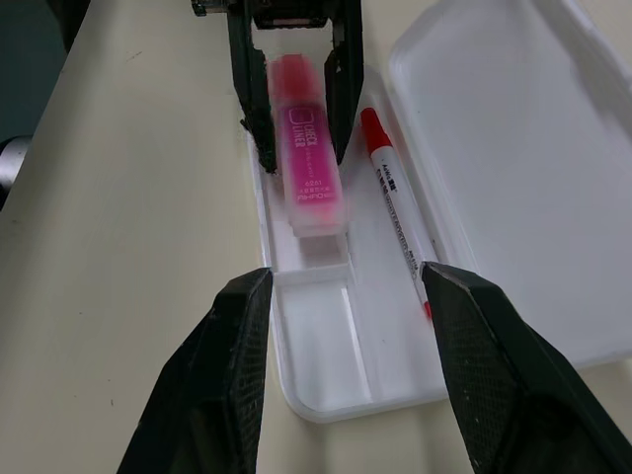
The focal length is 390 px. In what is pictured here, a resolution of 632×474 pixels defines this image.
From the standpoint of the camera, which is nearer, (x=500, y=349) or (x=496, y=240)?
(x=500, y=349)

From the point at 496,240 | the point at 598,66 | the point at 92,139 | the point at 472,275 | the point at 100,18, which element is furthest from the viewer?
the point at 100,18

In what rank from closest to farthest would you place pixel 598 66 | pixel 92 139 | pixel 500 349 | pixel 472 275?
pixel 500 349 < pixel 472 275 < pixel 598 66 < pixel 92 139

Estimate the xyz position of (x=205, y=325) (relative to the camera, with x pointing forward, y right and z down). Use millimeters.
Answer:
(72, -19, 16)

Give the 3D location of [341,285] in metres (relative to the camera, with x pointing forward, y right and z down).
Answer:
(0.190, 0.015, 0.024)

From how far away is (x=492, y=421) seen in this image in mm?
67

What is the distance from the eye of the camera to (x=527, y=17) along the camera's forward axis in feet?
0.576

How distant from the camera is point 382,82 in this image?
0.815ft

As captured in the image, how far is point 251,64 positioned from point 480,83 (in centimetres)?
11.3

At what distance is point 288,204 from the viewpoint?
176 millimetres

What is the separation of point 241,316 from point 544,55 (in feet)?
0.580

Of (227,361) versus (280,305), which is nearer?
(227,361)

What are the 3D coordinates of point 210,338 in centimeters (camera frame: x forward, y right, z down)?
(6.9, -1.8, 1.8)

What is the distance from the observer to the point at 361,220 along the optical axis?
20.8 cm

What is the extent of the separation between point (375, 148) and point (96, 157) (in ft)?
0.519

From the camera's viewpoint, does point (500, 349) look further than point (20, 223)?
No

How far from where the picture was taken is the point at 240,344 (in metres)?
0.068

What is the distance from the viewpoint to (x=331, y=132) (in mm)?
194

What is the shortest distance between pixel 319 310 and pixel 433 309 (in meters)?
0.090

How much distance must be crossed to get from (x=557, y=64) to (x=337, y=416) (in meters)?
0.175

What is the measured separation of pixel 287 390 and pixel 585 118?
165 mm

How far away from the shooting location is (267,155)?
194 millimetres

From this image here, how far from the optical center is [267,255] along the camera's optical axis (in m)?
0.192
